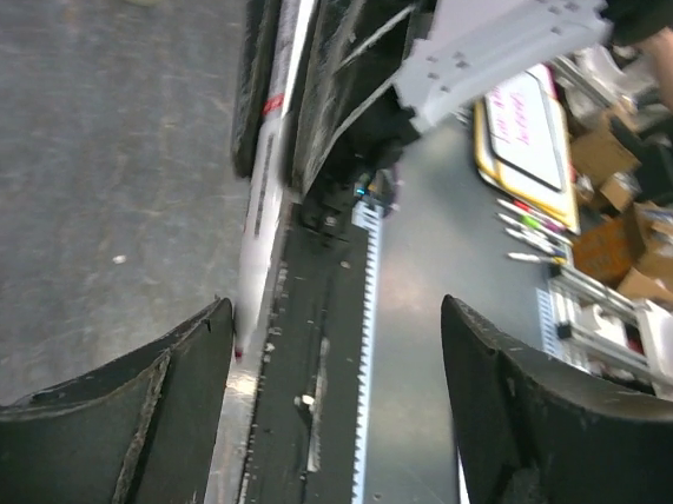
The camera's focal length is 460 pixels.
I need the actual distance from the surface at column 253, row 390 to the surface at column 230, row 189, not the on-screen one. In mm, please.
211 millimeters
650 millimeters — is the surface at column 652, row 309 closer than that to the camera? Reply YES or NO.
NO
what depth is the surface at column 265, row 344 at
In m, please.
0.46 meters
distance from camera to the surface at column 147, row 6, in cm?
52 centimeters
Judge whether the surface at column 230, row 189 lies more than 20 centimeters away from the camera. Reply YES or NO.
YES
